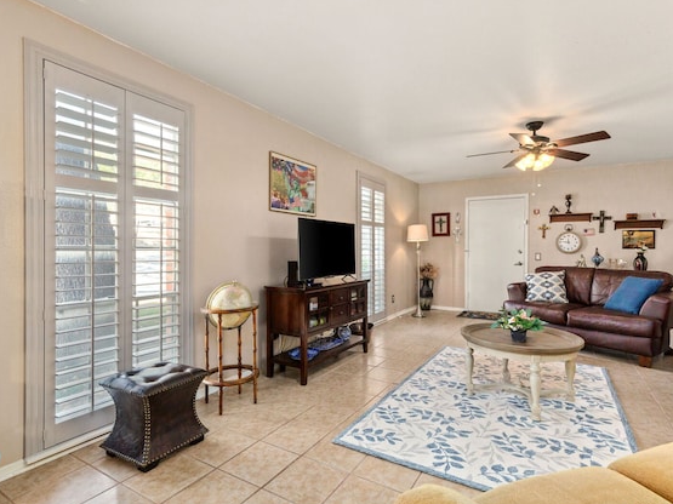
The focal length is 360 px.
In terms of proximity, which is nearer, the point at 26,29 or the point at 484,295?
the point at 26,29

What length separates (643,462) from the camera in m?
1.19

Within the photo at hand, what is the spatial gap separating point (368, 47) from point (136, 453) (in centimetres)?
284

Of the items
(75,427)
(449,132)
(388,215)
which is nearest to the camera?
(75,427)

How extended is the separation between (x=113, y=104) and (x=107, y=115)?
91mm

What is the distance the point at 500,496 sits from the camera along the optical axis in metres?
1.02

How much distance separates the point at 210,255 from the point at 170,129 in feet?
3.29

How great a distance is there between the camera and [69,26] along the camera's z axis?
2190mm

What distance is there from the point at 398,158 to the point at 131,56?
3.60 metres

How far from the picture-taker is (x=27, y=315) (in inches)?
78.7

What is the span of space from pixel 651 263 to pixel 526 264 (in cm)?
168

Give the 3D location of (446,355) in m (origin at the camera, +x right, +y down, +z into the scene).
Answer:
(1.26, 1.18, 4.03)

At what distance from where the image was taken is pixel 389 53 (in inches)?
97.2

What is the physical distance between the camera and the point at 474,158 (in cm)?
514

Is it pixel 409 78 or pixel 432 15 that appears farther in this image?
pixel 409 78

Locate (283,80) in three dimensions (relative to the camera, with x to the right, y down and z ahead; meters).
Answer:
(-0.42, -1.37, 2.88)

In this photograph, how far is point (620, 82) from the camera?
2.79 metres

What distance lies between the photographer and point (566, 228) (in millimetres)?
5841

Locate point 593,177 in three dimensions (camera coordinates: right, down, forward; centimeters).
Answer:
(412, -119, 564)

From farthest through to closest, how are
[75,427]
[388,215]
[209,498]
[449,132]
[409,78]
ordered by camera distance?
[388,215] > [449,132] > [409,78] > [75,427] > [209,498]

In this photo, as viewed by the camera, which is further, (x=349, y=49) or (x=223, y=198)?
(x=223, y=198)

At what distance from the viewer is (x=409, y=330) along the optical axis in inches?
210

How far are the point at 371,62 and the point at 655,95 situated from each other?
8.18 feet
